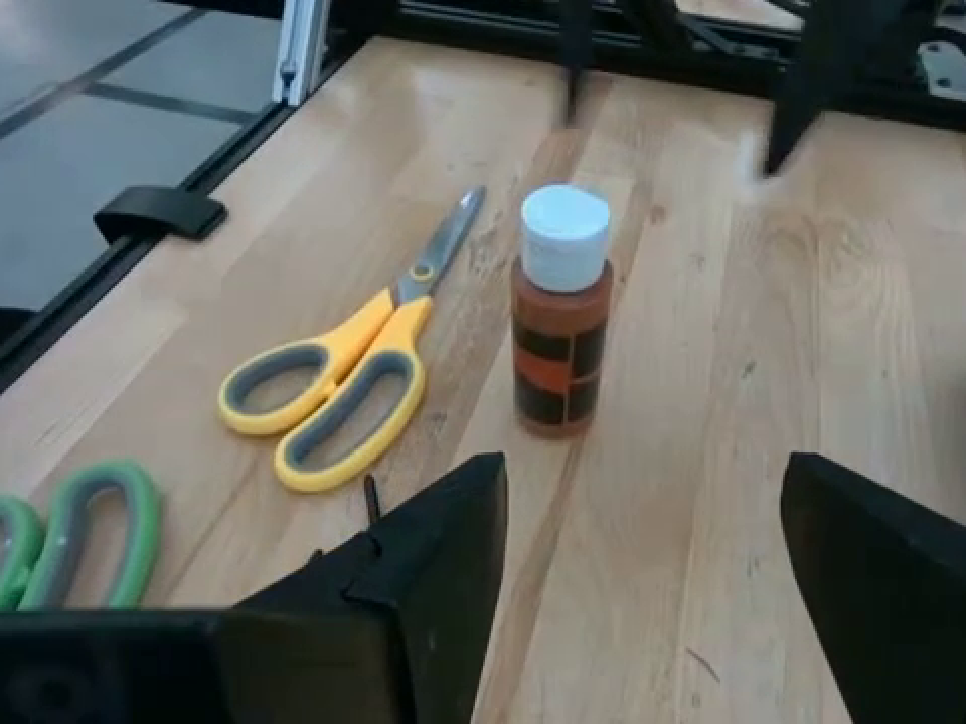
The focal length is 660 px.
Expressed in the hand's own frame, the displacement to the white cap seen at x=564, y=212 is 1.5 cm to the left, 3.0 cm up and 10.3 cm forward.
The forward offset of the bottle seen at x=564, y=278 from the gripper's fingertips along the gripper's pointing direction is 10.0 cm.
Seen from the hand camera, aiming at the bottle seen at x=564, y=278 calls for a shift up.
Relative to the gripper, the bottle seen at x=564, y=278 is on the left.
